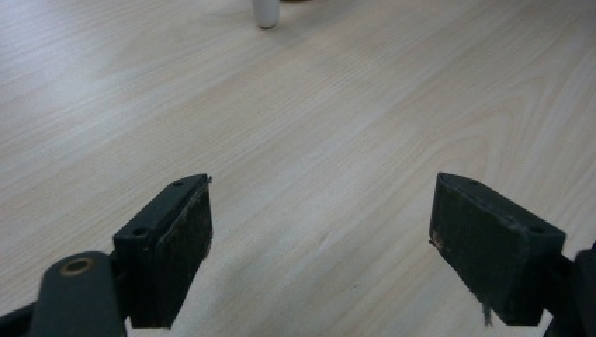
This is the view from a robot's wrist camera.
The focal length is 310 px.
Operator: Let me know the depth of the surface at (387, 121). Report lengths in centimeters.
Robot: About 17.0 cm
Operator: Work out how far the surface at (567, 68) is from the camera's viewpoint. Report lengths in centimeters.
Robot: About 20.3 cm
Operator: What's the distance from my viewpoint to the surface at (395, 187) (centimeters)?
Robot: About 14.7 cm
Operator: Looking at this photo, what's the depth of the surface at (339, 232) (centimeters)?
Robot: About 13.3 cm
